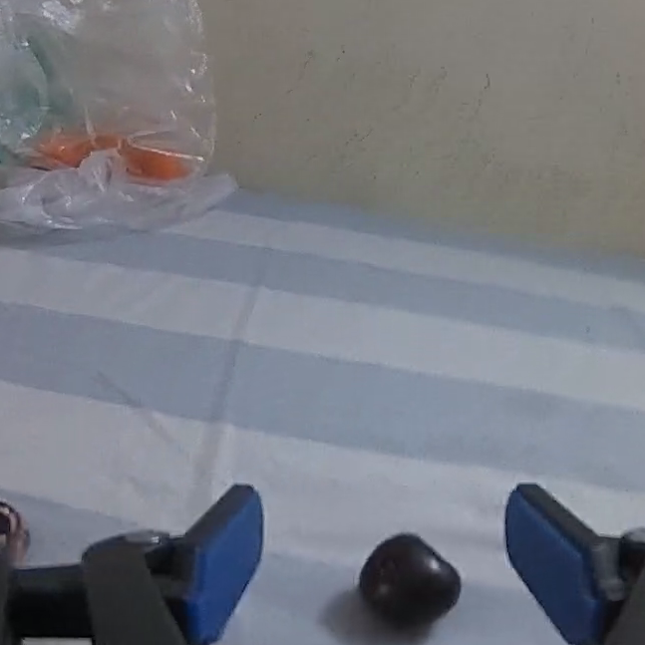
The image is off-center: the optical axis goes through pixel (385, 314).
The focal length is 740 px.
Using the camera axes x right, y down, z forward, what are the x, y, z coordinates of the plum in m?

0.004, 0.072, 0.203

